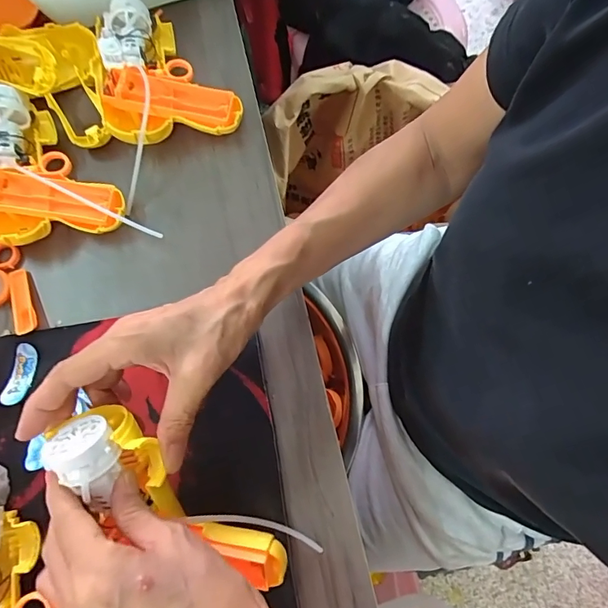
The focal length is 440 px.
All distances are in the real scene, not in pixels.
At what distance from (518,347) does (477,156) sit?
0.164 m

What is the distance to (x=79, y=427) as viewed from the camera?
0.255m

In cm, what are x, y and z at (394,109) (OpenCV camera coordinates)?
(14.5, -30.6, 69.8)

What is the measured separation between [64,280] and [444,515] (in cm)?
41.7

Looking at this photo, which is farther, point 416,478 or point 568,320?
point 416,478

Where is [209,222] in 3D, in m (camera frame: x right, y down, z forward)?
(-0.085, -0.073, 0.406)

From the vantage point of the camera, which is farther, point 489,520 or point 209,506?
point 489,520

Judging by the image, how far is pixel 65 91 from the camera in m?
0.445

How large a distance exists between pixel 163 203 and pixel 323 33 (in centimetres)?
52.4

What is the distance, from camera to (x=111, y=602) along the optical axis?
0.650 ft

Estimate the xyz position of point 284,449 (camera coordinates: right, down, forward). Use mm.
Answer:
(-14, 115, 337)

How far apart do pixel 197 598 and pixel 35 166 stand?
14.35 inches

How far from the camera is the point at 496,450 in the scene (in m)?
0.246

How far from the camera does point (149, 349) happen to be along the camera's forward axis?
0.257 m

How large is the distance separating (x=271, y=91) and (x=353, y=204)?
1.115m

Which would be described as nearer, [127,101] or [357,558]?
[357,558]

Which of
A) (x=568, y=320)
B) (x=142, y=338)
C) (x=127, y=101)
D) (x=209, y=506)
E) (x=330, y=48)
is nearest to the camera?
(x=568, y=320)

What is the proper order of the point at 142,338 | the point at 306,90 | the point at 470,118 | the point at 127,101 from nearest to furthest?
the point at 142,338 → the point at 470,118 → the point at 127,101 → the point at 306,90

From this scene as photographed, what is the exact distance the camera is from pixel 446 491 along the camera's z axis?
407 millimetres

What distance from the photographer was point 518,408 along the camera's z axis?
22.4 cm

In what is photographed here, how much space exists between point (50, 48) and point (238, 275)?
1.115ft

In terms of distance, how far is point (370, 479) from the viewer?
47.2 centimetres

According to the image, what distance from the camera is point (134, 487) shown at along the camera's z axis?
0.258m
